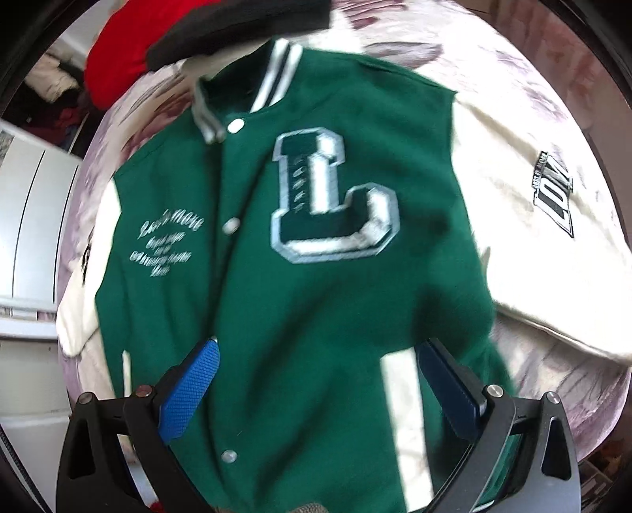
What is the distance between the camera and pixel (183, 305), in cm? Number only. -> 22.6
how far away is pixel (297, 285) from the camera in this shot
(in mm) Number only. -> 197
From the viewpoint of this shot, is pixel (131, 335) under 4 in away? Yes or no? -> no
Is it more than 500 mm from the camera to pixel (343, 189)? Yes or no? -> no
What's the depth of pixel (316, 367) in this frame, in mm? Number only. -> 175
